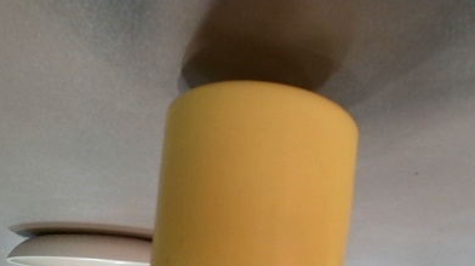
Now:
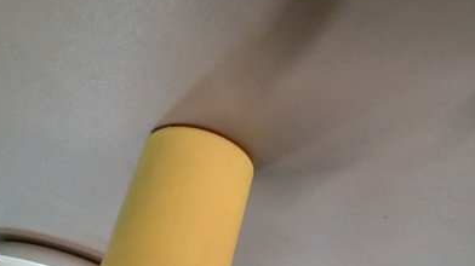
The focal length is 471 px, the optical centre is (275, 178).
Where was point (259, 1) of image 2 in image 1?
out of view
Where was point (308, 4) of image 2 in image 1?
out of view
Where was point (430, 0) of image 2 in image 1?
out of view
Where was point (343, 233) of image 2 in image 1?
out of view
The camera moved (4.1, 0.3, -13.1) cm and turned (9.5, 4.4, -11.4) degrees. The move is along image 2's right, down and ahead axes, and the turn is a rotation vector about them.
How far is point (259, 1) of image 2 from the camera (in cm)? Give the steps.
In image 1: out of view, so can't triangulate
Depth by eye: about 16.2 cm
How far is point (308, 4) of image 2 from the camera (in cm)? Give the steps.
In image 1: out of view, so can't triangulate
Depth by eye: about 15.9 cm
